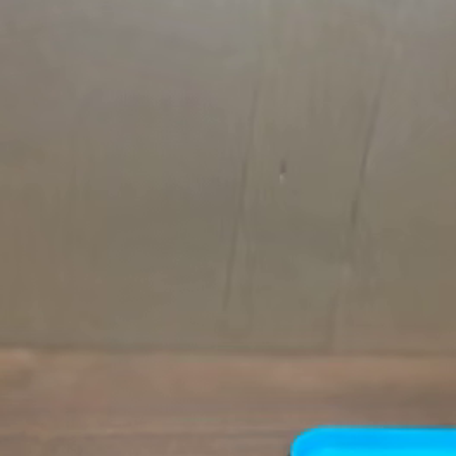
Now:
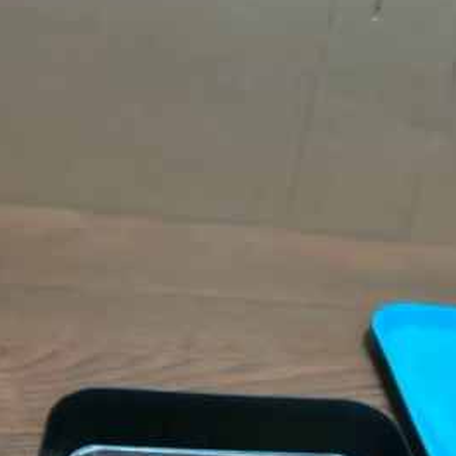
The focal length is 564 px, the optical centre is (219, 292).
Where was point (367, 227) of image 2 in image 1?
[292, 345]
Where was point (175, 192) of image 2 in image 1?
[118, 327]
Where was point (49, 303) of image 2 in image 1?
[5, 455]
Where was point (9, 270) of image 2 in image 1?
out of view
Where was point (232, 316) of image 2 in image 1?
[170, 453]
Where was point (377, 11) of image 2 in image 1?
[283, 172]
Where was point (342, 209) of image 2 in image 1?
[269, 332]
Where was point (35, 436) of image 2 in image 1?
out of view
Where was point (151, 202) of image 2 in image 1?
[96, 338]
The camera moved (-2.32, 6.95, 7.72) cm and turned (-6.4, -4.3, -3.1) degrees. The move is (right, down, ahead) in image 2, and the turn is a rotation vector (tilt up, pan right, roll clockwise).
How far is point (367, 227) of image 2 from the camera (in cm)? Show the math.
Match in image 1: (292, 345)
Lens distortion: small
Without the rotation = (292, 345) rotated by (6.4, 4.3, 3.1) degrees = (334, 287)
Parallax in y = 287 - 227 = 60 px
Pixels from centre = 287 - 292 = -5 px
Depth = (focal length · move down - pixels from centre · move ahead) / parallax = (564 · 6.95 - (-5) · 7.72) / 60 = (3919.8 - (-38.6)) / 60 = 3958.4 / 60 = 66.0 cm
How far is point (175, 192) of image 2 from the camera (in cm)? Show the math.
Match in image 1: (118, 327)
Lens distortion: small
Without the rotation = (118, 327) rotated by (6.4, 4.3, 3.1) degrees = (161, 260)
Parallax in y = 260 - 192 = 68 px
Pixels from centre = 260 - 292 = -32 px
Depth = (focal length · move down - pixels from centre · move ahead) / parallax = (564 · 6.95 - (-32) · 7.72) / 68 = (3919.8 - (-247.04)) / 68 = 4166.84 / 68 = 61.3 cm
